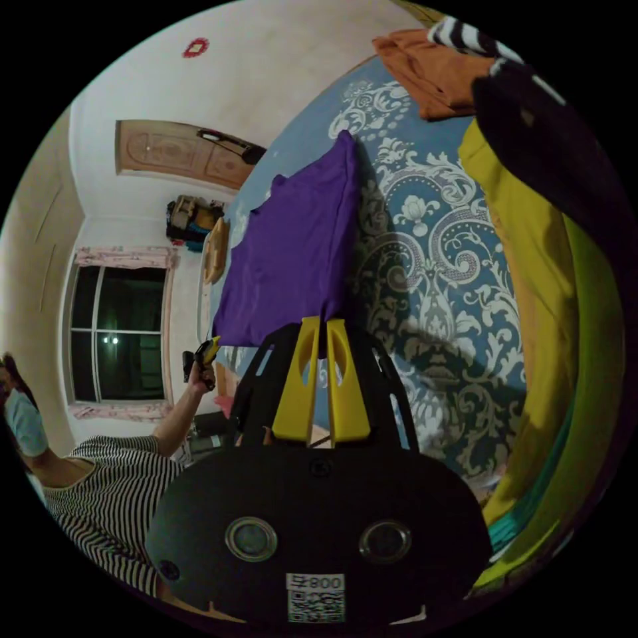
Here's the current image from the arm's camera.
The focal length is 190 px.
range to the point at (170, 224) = 2.16 m
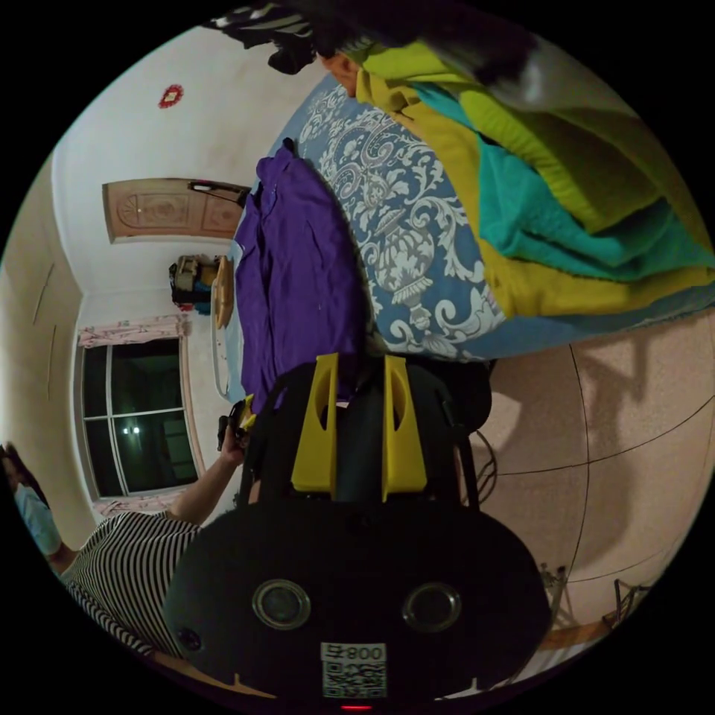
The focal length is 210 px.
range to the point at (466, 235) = 0.14 m
